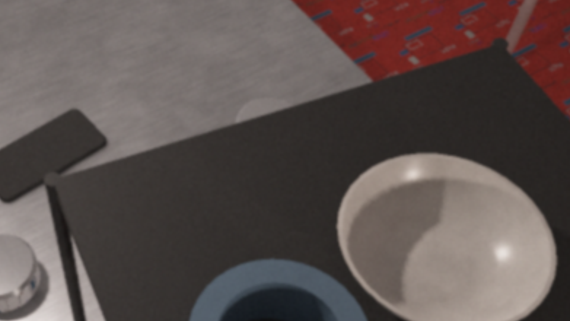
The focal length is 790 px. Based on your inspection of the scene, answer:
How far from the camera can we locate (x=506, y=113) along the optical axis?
681 mm

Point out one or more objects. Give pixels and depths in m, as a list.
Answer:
- phone [40,155]: 0.944 m

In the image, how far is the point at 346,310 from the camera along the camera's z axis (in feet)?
1.620

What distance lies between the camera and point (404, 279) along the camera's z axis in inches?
22.25

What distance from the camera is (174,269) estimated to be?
551mm

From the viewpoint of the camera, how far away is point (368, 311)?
55.0 centimetres

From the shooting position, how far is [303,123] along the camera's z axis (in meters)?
0.651

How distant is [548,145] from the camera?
0.664 metres
